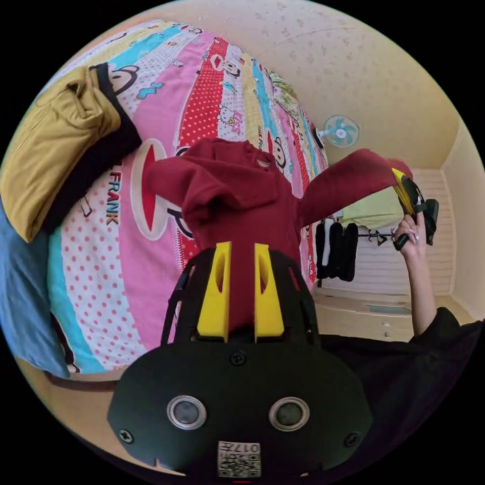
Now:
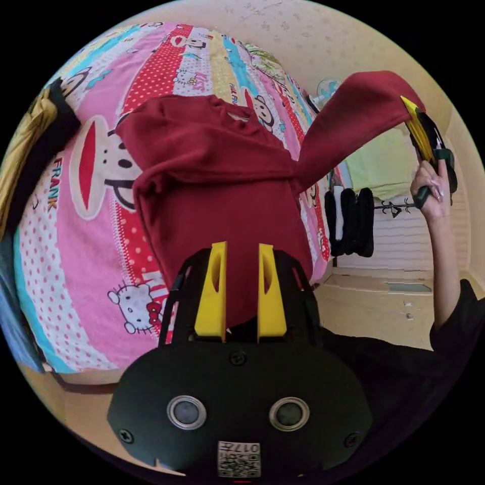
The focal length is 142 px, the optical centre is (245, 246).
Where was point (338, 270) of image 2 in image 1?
[323, 291]
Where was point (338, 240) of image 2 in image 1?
[324, 265]
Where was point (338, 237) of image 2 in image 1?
[324, 263]
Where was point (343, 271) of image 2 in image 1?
[327, 292]
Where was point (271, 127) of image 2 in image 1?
[283, 168]
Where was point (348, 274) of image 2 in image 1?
[332, 295]
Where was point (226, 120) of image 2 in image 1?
[254, 168]
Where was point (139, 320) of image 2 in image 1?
hidden
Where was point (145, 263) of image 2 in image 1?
hidden
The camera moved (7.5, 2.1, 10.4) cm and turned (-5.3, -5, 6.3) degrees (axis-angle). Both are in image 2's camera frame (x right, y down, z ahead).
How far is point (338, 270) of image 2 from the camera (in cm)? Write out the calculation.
Match in image 1: (323, 291)
Lens distortion: too large to triangulate
Depth ~ 223.6 cm
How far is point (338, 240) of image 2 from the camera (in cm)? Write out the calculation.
Match in image 1: (324, 265)
Lens distortion: too large to triangulate
Depth ~ 62.0 cm
